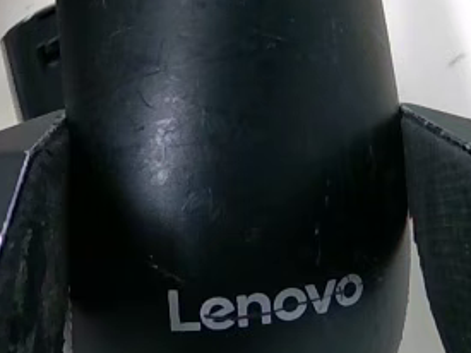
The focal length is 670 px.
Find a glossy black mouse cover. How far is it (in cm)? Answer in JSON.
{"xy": [237, 201], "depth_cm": 8.5}
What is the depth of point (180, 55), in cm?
9.1
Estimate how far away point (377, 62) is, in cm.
10.1
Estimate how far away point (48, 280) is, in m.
0.077
